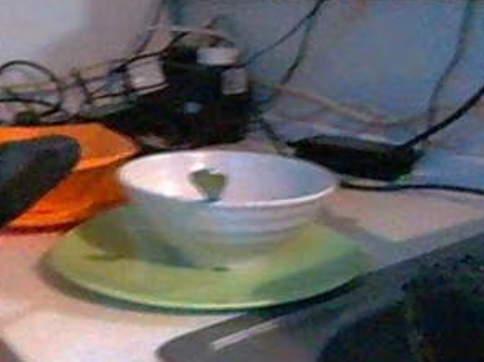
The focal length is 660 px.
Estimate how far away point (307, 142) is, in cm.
78.6
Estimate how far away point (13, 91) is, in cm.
93.8
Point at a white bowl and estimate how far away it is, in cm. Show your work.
Location: (249, 208)
Opposite edges: (137, 207), (319, 207)
Size in the image = 319 - 137 = 182 px
Actual size ≈ 12.6 cm
Depth = focal length · actual size / size in the image = 660 · 12.6 / 182 = 45.7 cm
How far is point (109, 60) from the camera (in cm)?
102.0
